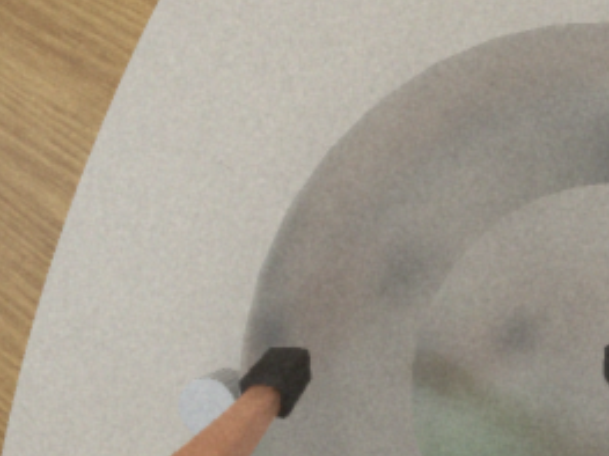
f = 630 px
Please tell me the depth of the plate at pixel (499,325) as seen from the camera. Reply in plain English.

In this image, the depth of the plate at pixel (499,325) is roughly 187 millimetres.

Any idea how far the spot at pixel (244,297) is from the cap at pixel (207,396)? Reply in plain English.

The spot at pixel (244,297) and the cap at pixel (207,396) sit about 37 millimetres from each other.

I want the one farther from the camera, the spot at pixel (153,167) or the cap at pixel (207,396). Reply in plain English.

Comparing the spot at pixel (153,167) with the cap at pixel (207,396), the object at greater depth is the spot at pixel (153,167).

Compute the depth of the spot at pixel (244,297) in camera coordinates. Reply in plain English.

Relative to the camera, the spot at pixel (244,297) sits at a depth of 203 millimetres.

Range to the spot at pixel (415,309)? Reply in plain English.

From the viewpoint of this photo, the spot at pixel (415,309) is 190 millimetres away.

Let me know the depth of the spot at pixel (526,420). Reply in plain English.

The scene depth at the spot at pixel (526,420) is 183 millimetres.

